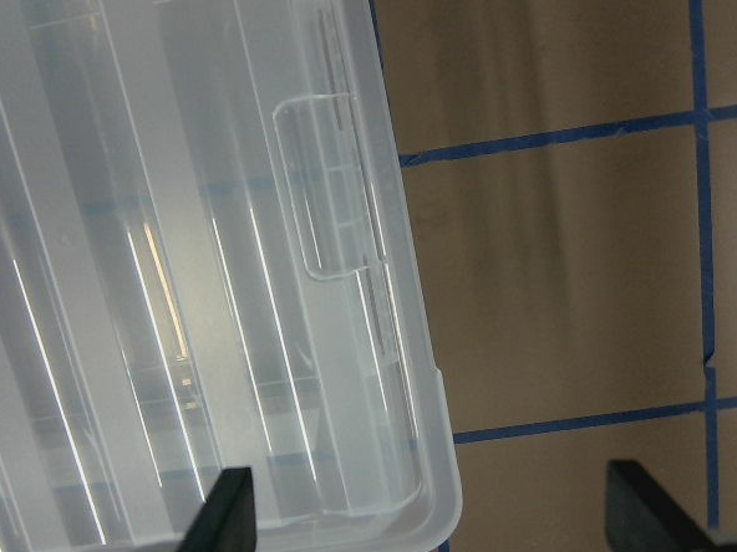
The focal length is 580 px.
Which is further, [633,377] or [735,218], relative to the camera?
[633,377]

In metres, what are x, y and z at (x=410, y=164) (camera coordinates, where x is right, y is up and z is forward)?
(0.032, 0.085, 0.442)

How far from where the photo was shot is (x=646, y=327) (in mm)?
465

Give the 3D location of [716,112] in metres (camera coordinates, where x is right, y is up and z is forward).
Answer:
(0.261, 0.123, 0.425)

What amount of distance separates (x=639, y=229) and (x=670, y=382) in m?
0.134

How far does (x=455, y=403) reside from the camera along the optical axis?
19.12 inches

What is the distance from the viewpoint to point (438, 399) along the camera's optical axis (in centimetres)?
30.1

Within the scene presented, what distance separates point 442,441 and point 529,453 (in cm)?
21.7

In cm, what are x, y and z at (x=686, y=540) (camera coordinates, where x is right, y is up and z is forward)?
(6.1, -5.0, 10.9)

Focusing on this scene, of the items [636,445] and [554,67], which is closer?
[554,67]

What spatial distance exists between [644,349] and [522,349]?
0.327ft

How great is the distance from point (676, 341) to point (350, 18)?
37.0cm

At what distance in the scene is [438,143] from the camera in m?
0.437

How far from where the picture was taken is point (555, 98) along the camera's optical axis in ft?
1.401

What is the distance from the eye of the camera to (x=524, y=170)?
0.440 m

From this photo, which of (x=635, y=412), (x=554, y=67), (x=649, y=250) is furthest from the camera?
(x=635, y=412)

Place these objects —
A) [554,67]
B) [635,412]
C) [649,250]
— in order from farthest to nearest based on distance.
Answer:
[635,412] > [649,250] > [554,67]

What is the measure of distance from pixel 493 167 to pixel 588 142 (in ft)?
0.240

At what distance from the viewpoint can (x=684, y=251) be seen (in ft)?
1.475

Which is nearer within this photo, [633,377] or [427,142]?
[427,142]

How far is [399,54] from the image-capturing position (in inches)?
16.68

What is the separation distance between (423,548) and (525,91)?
0.319m

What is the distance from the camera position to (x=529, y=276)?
18.06 inches
